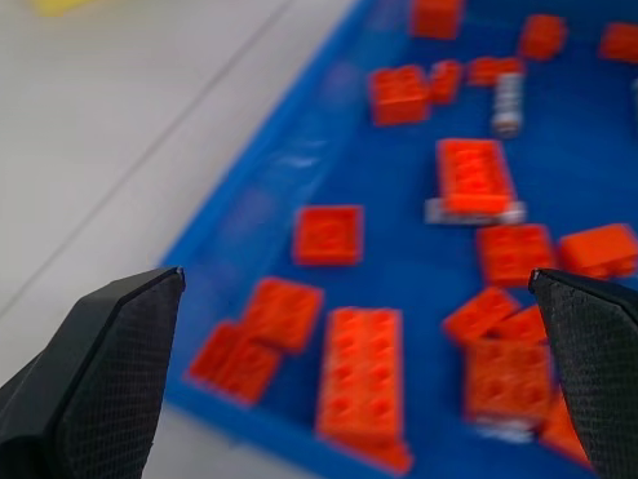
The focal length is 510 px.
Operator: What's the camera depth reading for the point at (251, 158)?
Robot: The camera is 231 mm from the point at (251, 158).
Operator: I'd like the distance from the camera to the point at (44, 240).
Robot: The camera is 289 mm from the point at (44, 240).
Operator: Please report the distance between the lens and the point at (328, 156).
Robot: About 297 mm.
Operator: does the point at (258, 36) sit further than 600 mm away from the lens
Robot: No
